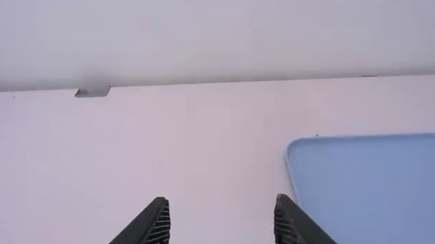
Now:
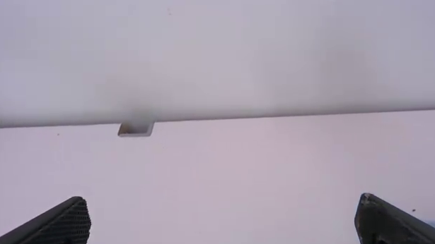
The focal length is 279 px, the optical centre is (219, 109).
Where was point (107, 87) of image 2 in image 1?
[68, 50]
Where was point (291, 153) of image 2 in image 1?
[227, 103]
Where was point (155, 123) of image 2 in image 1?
[111, 88]
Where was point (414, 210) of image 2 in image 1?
[317, 134]
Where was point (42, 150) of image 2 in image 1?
out of view
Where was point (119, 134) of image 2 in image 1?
[77, 95]
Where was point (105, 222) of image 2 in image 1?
[59, 155]
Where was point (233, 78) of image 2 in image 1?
[180, 45]
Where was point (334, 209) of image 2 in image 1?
[259, 136]
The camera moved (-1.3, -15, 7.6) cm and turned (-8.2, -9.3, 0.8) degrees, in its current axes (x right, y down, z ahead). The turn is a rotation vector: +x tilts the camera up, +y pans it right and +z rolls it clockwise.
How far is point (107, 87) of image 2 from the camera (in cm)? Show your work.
Match in image 1: (68, 50)
Lens distortion: small
Without the rotation = (68, 50) rotated by (8.2, 9.3, -0.8) degrees = (117, 14)
Shift in y = 14 - 87 = -73 px
Pixels from centre = 14 - 109 = -95 px
Depth = (focal length * move down - pixels from centre * move ahead) / shift = (279 * (-15) - (-95) * 7.6) / (-73) = (-4185 - (-722)) / (-73) = -3463 / (-73) = 47.4 cm
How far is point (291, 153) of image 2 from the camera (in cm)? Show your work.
Match in image 1: (227, 103)
Lens distortion: small
Without the rotation = (227, 103) rotated by (8.2, 9.3, -0.8) degrees = (273, 62)
Shift in y = 62 - 153 = -91 px
Pixels from centre = 62 - 109 = -47 px
Depth = (focal length * move down - pixels from centre * move ahead) / shift = (279 * (-15) - (-47) * 7.6) / (-91) = (-4185 - (-357.2)) / (-91) = -3827.8 / (-91) = 42.1 cm
